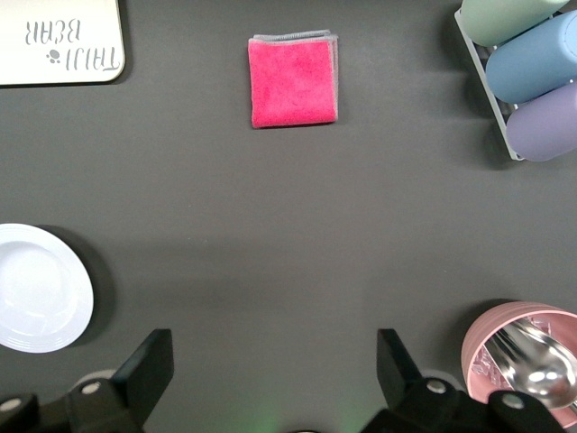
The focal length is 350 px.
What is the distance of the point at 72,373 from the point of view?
61.9 cm

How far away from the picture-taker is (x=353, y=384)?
595mm

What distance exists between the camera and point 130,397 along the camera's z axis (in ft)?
0.375

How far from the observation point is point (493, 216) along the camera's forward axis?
0.527m

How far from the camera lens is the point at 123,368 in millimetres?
118

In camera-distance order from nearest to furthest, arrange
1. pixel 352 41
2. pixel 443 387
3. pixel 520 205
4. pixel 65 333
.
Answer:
pixel 443 387, pixel 352 41, pixel 520 205, pixel 65 333

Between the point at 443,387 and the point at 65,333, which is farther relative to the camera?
the point at 65,333

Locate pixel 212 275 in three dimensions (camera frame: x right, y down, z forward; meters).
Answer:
(-0.128, 0.094, 0.566)

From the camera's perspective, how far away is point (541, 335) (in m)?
0.524

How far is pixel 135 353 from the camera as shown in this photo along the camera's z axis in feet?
0.420

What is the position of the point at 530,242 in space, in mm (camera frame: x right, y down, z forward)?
(369, 38, 533)

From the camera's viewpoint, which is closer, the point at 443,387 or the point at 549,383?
the point at 443,387

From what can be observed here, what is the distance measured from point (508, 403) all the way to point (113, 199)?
1.872ft

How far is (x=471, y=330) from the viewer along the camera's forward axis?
512mm

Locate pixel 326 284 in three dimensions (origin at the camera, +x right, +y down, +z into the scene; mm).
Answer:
(57, 107, 561)

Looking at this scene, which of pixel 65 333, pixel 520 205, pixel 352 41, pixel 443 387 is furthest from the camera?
pixel 65 333

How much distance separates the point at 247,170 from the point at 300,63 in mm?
168

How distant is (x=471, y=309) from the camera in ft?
1.834

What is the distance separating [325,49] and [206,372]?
55.0cm

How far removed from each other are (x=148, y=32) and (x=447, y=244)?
21.31 inches

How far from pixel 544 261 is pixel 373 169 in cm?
30.6

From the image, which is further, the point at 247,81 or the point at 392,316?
the point at 392,316

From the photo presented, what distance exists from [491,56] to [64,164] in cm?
62.3
